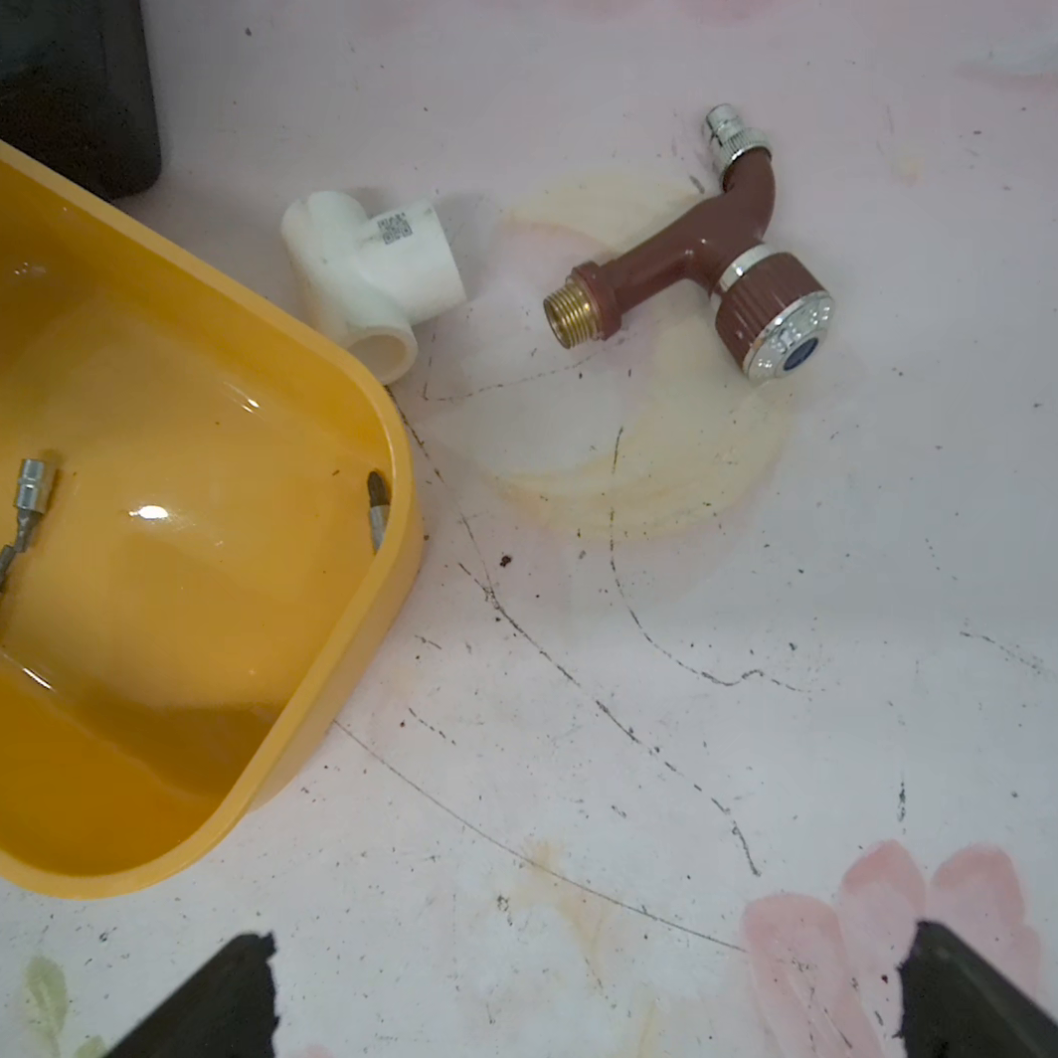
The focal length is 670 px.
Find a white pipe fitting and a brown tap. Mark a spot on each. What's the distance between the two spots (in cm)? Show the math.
White pipe fitting: pixel (375, 266), depth ≈ 24.1 cm
Brown tap: pixel (773, 300), depth ≈ 23.6 cm
Gap across the image ≈ 14.2 cm
Depth gap = 24.1 - 23.6 = 0.5 cm
Distance = √(gap across the image² + depth gap²) = √(14.2² + 0.5²) = 14.2 cm
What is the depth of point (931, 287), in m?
0.277
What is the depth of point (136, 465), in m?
0.264
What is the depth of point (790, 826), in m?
0.241
